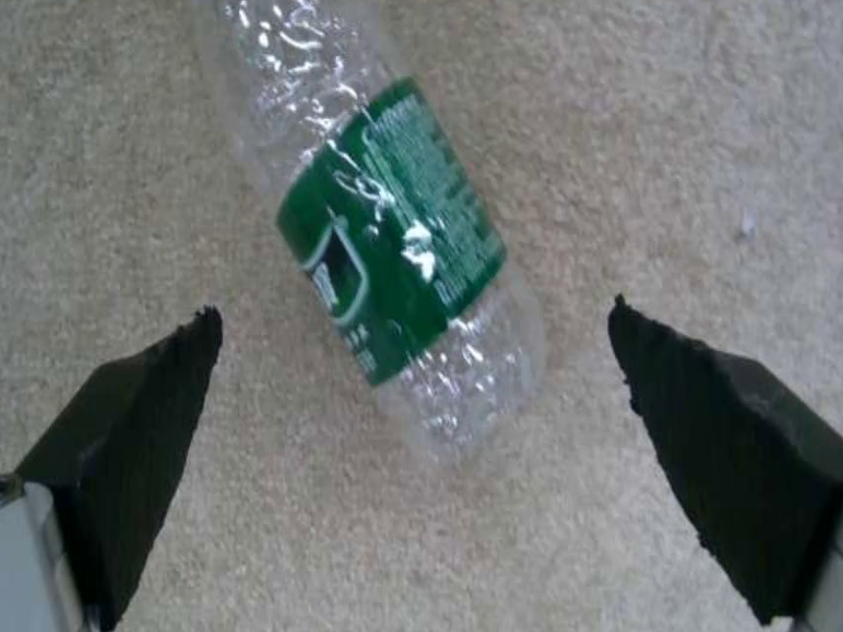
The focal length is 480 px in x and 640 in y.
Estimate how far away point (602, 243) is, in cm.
21.5
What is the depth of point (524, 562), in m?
0.222
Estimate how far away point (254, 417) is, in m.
0.197
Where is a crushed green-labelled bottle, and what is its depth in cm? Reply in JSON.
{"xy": [379, 259], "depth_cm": 14.8}
